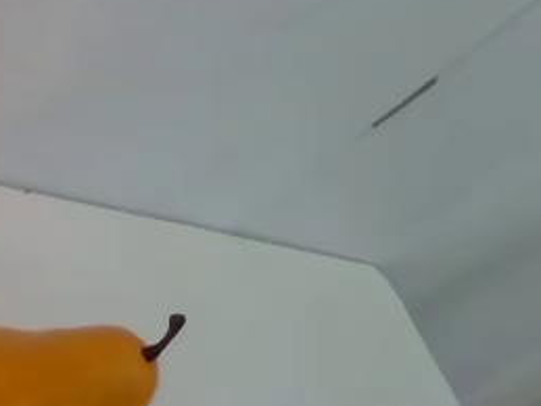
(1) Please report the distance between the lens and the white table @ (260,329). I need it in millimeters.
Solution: 667 millimeters.
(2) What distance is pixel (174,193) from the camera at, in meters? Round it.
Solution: 0.63 meters.
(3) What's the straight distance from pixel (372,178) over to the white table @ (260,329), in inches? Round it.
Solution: 5 inches.
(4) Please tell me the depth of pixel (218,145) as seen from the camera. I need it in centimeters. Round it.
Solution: 61 centimeters.
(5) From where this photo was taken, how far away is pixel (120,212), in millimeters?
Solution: 621 millimeters.
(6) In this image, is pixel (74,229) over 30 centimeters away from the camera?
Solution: Yep.
